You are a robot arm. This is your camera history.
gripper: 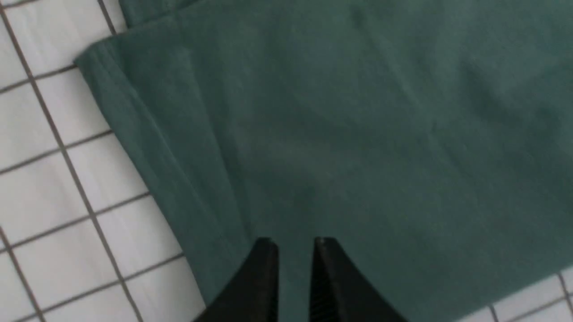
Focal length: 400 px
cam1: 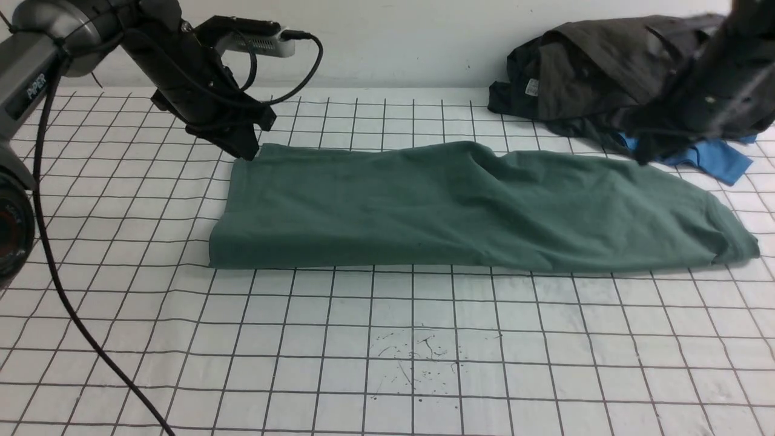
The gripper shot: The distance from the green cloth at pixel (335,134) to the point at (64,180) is 153 millimeters.
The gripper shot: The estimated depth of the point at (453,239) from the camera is 246 millimeters.
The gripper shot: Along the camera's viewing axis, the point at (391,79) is 235 millimeters out.
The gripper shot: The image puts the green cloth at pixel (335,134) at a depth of 235 millimeters.
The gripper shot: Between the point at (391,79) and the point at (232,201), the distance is 117 millimeters.
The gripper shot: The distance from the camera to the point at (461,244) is 246 millimeters.
